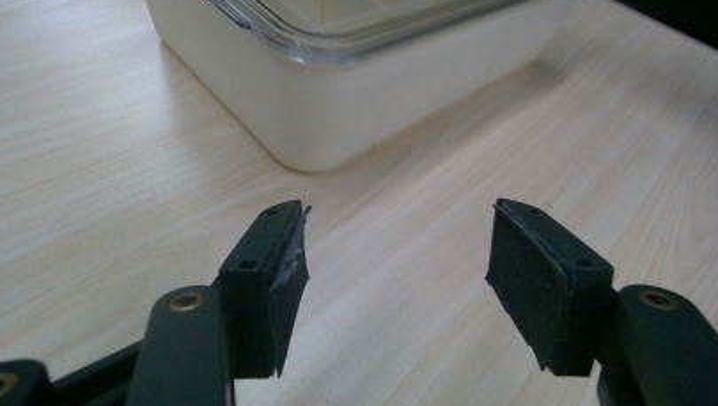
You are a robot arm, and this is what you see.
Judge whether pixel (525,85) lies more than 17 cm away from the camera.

yes

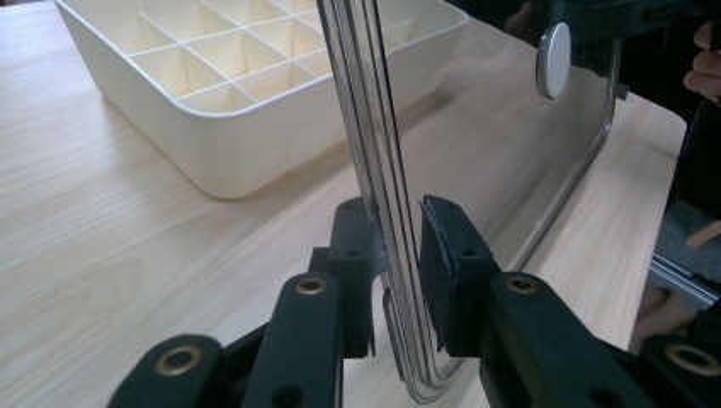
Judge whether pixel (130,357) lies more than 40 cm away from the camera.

no

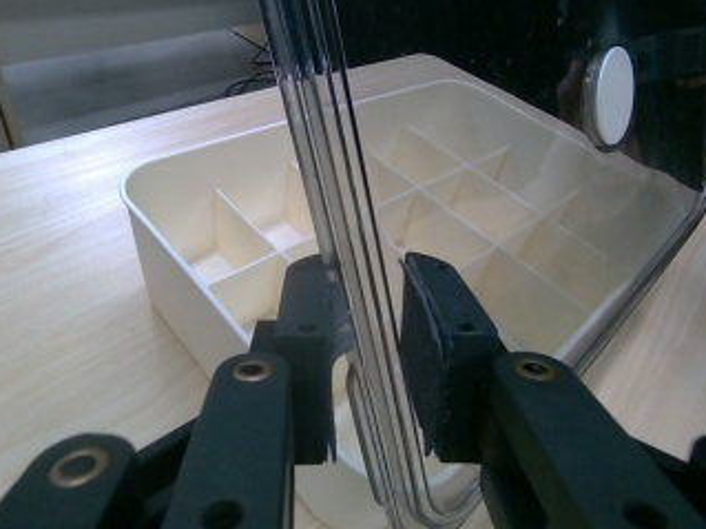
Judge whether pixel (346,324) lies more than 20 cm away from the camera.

no

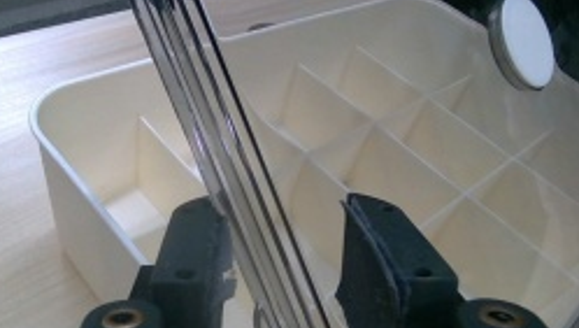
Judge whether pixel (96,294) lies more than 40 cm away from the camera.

no

